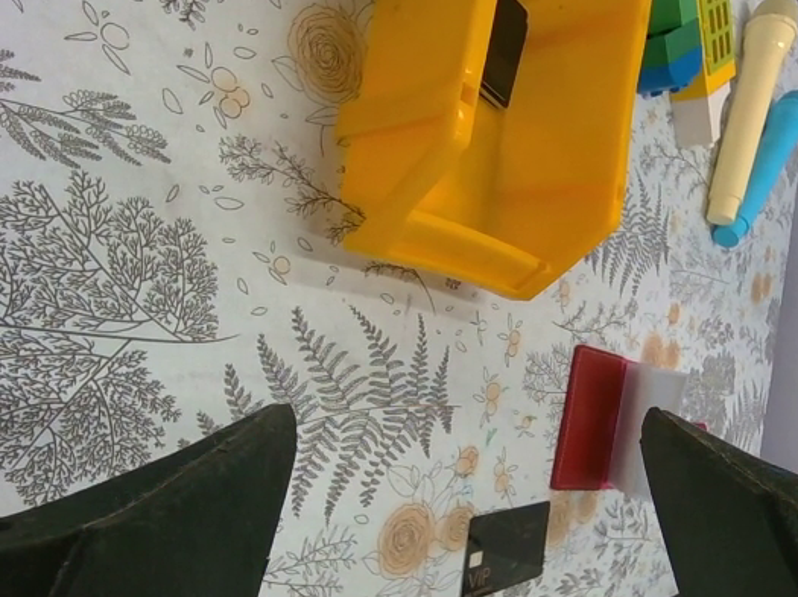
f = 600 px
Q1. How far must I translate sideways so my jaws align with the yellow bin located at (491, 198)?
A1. right 1.0 cm

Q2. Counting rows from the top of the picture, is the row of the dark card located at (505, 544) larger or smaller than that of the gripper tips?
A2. larger

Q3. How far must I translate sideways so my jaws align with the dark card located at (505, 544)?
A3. right 2.1 cm

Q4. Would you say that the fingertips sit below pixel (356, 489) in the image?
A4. no

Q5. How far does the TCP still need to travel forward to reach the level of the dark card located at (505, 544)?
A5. 6.7 cm

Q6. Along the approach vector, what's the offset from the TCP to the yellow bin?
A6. 19.7 cm

